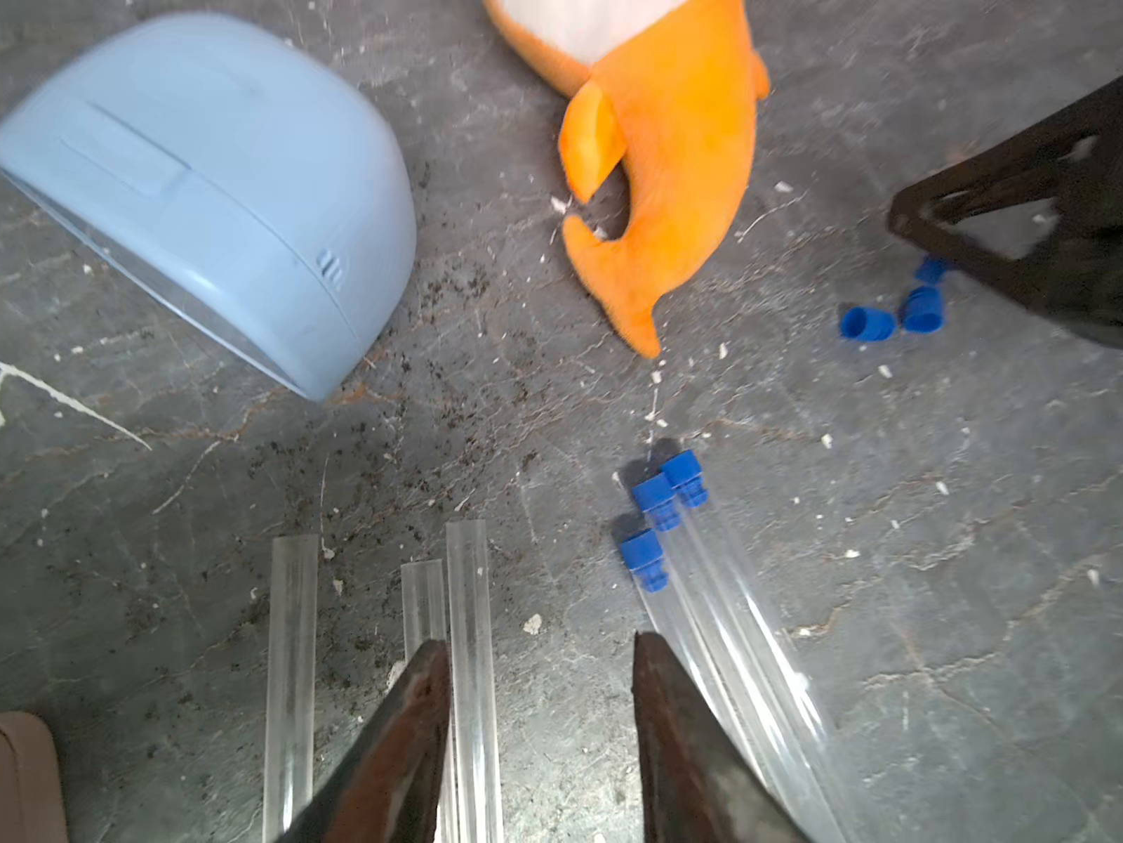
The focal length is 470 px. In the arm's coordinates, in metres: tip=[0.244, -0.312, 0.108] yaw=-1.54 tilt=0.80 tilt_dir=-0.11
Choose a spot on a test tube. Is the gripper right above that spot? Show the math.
Test tube: at (422, 574)
Where the gripper would land: (507, 621)
Error right in the picture ~ -0.034 m
Error up in the picture ~ 0.016 m
Picture right, in the arm's axes = (cos(yaw), sin(yaw)) = (cos(-1.54), sin(-1.54)) = (0.031, -1.000)
Picture up, in the arm's axes = (-sin(yaw), cos(yaw)) = (1.000, 0.031)
Move = error right * picture right + error up * picture up = -0.034 * (0.031, -1.000) + 0.016 * (1.000, 0.031) = (0.015, 0.034) m
Target = tip + move = (0.244, -0.312) + (0.015, 0.034) = (0.259, -0.278) m
Length of the move = sqrt(0.015**2 + 0.034**2) = 0.037 m
Lined up (within 0.02 m)? 0.037 >= 0.02, so no
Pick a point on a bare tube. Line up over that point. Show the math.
Bare tube: at (296, 551)
Where the gripper would land: (507, 621)
Error right in the picture ~ -0.081 m
Error up in the picture ~ 0.025 m
Picture right, in the arm's axes = (cos(yaw), sin(yaw)) = (cos(-1.54), sin(-1.54)) = (0.031, -1.000)
Picture up, in the arm's axes = (-sin(yaw), cos(yaw)) = (1.000, 0.031)
Move = error right * picture right + error up * picture up = -0.081 * (0.031, -1.000) + 0.025 * (1.000, 0.031) = (0.022, 0.082) m
Target = tip + move = (0.244, -0.312) + (0.022, 0.082) = (0.266, -0.230) m
Length of the move = sqrt(0.022**2 + 0.082**2) = 0.085 m
Lined up to begin with (within 0.02 m)? 0.085 >= 0.02, so no
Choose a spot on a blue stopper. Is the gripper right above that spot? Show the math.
Blue stopper: at (867, 323)
Where the gripper would land: (507, 621)
Error right in the picture ~ 0.168 m
Error up in the picture ~ 0.121 m
Picture right, in the arm's axes = (cos(yaw), sin(yaw)) = (cos(-1.54), sin(-1.54)) = (0.031, -1.000)
Picture up, in the arm's axes = (-sin(yaw), cos(yaw)) = (1.000, 0.031)
Move = error right * picture right + error up * picture up = 0.168 * (0.031, -1.000) + 0.121 * (1.000, 0.031) = (0.126, -0.164) m
Target = tip + move = (0.244, -0.312) + (0.126, -0.164) = (0.370, -0.476) m
Length of the move = sqrt(0.126**2 + (-0.164)**2) = 0.207 m
Lined up (within 0.02 m)? 0.207 >= 0.02, so no
